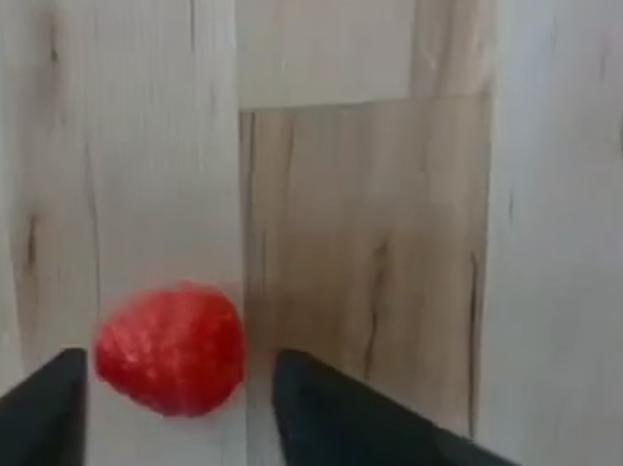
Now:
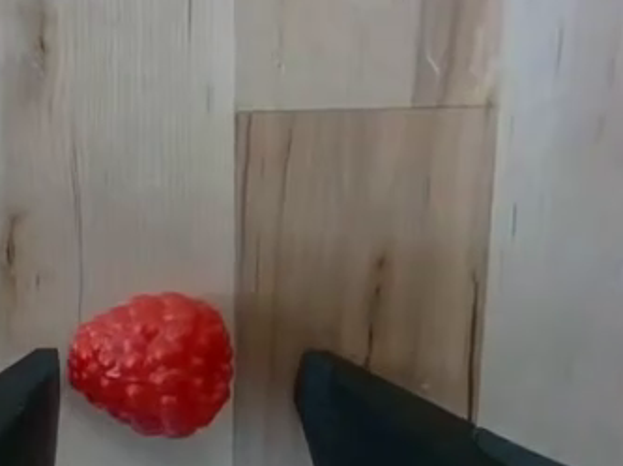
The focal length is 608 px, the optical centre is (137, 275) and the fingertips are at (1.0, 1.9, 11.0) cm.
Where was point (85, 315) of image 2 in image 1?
[103, 305]
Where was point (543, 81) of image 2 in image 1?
[536, 72]
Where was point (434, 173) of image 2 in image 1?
[432, 161]
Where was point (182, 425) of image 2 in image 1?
[198, 405]
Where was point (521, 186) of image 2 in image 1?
[516, 173]
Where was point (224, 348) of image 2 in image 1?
[235, 333]
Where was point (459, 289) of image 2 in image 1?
[458, 270]
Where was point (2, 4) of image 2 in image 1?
[15, 17]
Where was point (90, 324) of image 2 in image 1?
[110, 319]
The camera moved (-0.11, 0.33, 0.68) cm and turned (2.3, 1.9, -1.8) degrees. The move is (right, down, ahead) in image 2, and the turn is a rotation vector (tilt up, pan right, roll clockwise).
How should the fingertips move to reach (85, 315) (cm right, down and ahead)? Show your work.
Match in image 1: (103, 305)
Lens distortion: small, but there's too little parallax to triangulate reliably
Estimated depth ≈ 10.8 cm
Right of the camera = (x − centre x) × depth ÷ focal length = (85 − 137) × 10.8 ÷ 608 = -0.9 cm
Down from the camera = (y − centre y) × depth ÷ focal length = (315 − 275) × 10.8 ÷ 608 = 0.7 cm
From the fingertips = (right, down, depth) − fingertips = (-0.9, 0.7, 10.8) − (1.0, 1.9, 11.0) = (-1.9, -1.2, -0.2) cm
Is that point where the fingertips would close? maybe
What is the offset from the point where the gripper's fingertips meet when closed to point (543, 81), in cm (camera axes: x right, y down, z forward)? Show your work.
Match in image 1: (536, 72)
Lens distortion: small
Without the rotation = (536, 72) rotated by (-2.3, -1.9, 1.8) degrees = (509, 115)
Disparity in x = 509 − 543 = -34 px
Pixels from centre = 509 − 137 = 372 px
Depth = (focal length × move right − pixels from centre × move ahead) ÷ disparity = (608 × (-0.11) − 372 × 0.68) ÷ (-34) = (-66.88 − 252.96) ÷ (-34) = -319.84 ÷ (-34) = 9.4 cm
Right of the camera = (x − centre x) × depth ÷ focal length = (543 − 137) × 9.4 ÷ 608 = 6.3 cm
Down from the camera = (y − centre y) × depth ÷ focal length = (81 − 275) × 9.4 ÷ 608 = -3.0 cm
From the fingertips = (right, down, depth) − fingertips = (6.3, -3.0, 9.4) − (1.0, 1.9, 11.0) = (5.3, -4.9, -1.6) cm
Is that point where the fingertips would close? no
